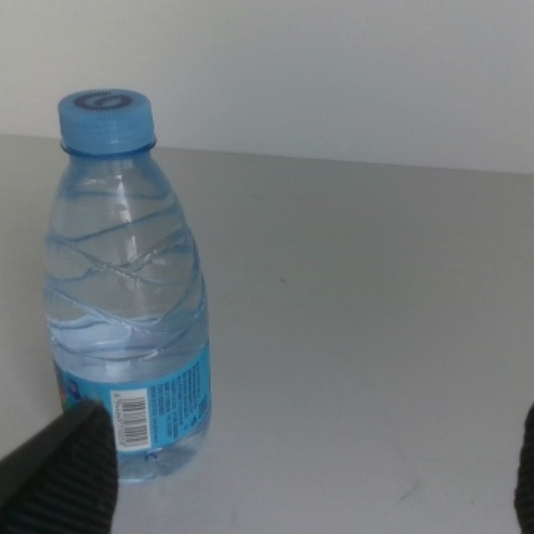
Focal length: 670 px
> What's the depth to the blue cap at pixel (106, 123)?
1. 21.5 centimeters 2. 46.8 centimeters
1
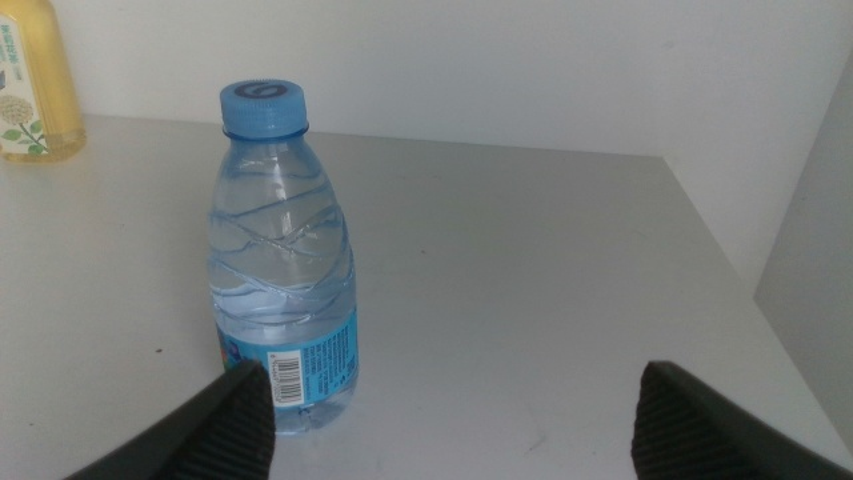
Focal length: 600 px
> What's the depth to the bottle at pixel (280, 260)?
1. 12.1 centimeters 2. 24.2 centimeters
2
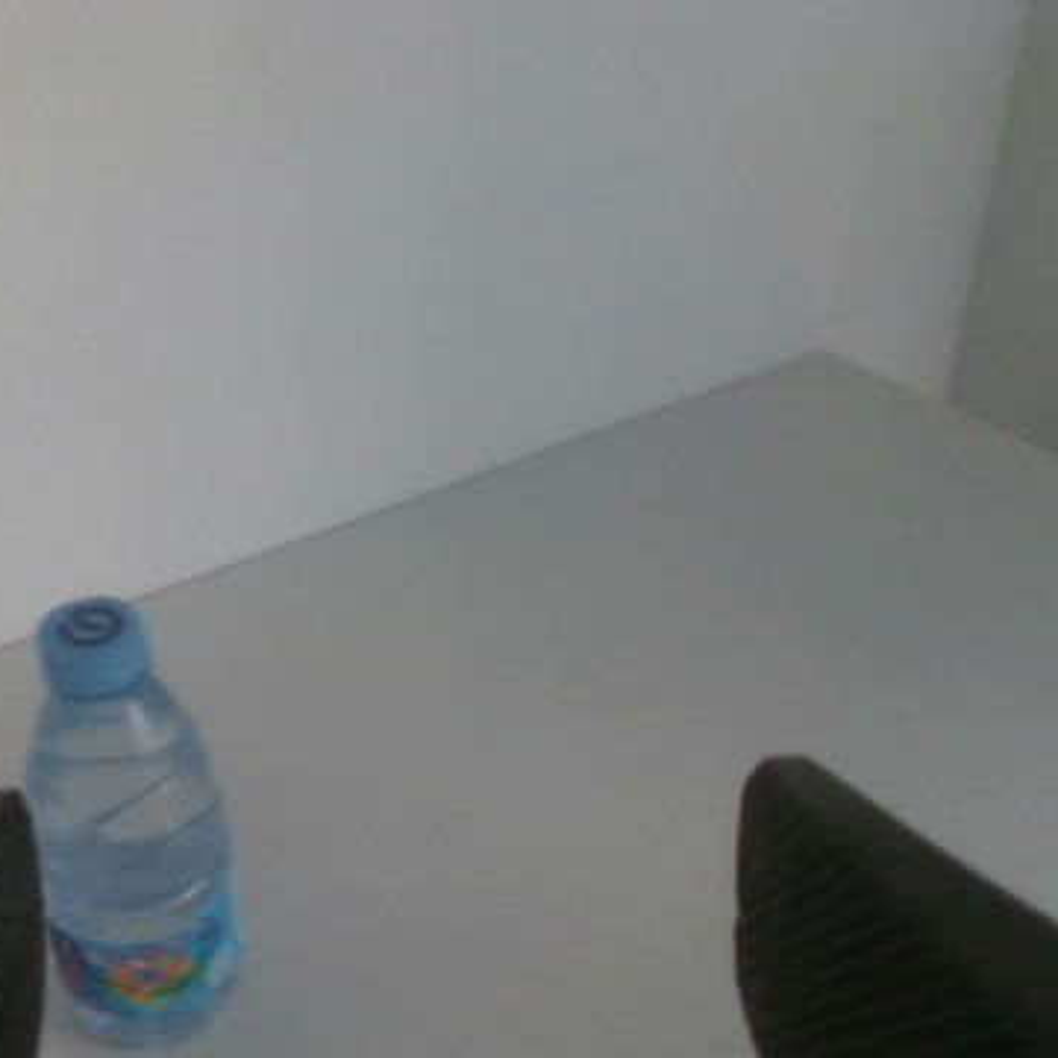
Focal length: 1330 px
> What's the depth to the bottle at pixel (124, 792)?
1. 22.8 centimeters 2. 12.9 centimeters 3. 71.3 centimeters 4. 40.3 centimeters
4
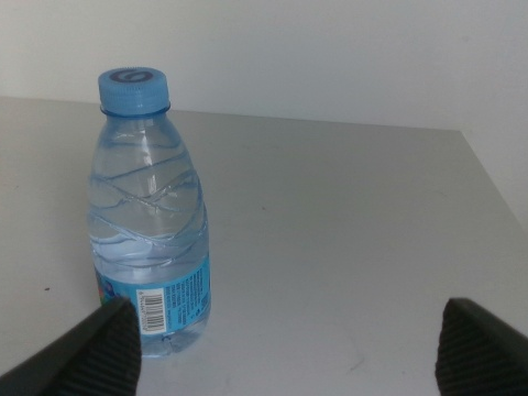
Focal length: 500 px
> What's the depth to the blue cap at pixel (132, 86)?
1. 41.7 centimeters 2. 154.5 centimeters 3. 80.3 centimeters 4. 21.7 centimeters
4
